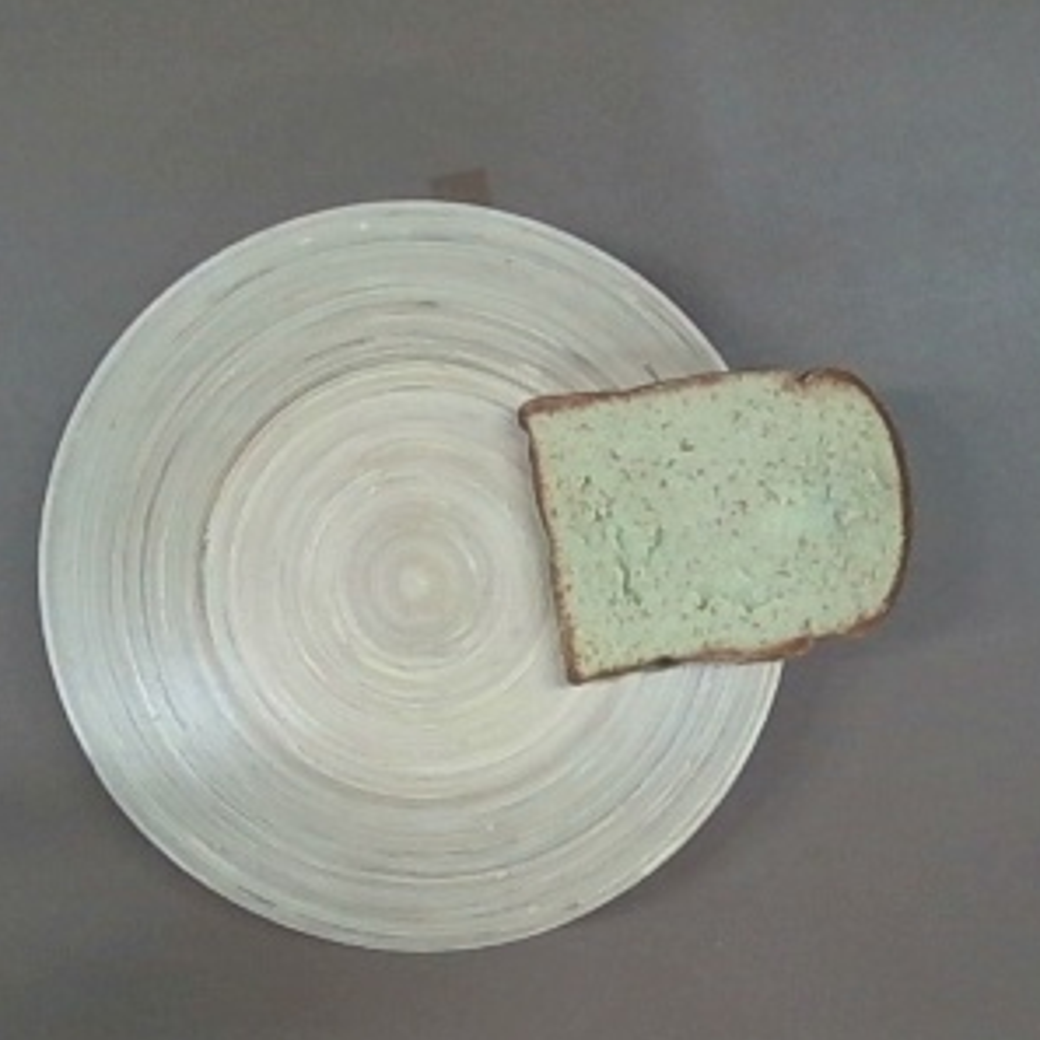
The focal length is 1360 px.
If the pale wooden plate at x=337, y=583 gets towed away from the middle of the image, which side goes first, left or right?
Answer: Left
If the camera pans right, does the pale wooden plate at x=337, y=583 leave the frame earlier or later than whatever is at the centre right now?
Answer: Earlier
